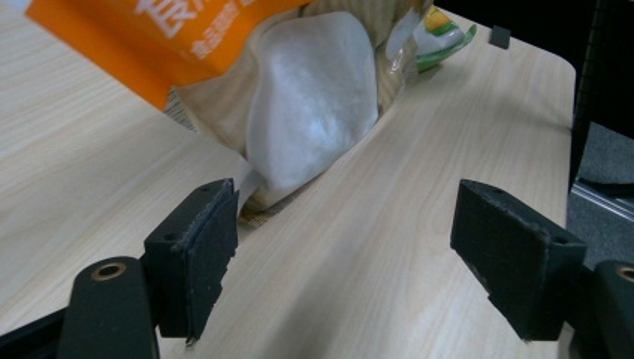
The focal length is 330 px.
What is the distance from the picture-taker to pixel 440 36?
25.4cm

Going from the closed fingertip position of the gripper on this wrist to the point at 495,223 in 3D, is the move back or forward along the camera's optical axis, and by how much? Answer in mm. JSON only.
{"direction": "back", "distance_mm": 31}

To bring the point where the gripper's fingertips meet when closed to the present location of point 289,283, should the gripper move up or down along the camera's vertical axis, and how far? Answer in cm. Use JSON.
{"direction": "down", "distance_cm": 4.3}

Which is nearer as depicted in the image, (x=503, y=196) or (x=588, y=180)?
(x=503, y=196)

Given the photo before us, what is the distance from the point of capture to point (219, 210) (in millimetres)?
83

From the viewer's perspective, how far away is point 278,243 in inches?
6.64

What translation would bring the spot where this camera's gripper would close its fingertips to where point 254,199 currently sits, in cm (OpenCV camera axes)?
(-4.0, 0.2, 4.5)

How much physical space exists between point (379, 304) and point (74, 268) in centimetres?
14.2

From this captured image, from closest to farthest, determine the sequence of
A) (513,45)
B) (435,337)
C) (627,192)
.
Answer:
1. (435,337)
2. (513,45)
3. (627,192)

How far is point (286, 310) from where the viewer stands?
0.149 metres

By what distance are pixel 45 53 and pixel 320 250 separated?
0.239 m

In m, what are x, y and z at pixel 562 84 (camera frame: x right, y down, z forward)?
(0.241, -0.094, 0.316)

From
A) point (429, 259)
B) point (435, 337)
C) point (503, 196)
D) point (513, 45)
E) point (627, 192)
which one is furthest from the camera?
point (627, 192)

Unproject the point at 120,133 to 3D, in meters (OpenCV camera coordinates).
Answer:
(-0.119, -0.028, 0.195)

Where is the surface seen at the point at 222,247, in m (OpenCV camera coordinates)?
(-0.025, 0.018, 0.086)

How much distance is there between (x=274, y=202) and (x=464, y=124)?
0.171 meters

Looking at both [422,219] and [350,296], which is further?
[422,219]

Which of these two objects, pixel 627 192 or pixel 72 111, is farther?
pixel 627 192

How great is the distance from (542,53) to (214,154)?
36.6 cm

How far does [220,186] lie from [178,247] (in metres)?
0.030

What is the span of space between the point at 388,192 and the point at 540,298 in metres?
0.131

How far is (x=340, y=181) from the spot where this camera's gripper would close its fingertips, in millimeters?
86

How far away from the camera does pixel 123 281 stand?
0.060 metres

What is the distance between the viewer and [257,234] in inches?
6.69

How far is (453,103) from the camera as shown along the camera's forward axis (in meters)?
0.267

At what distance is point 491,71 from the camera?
310 millimetres

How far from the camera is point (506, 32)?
36.2 cm
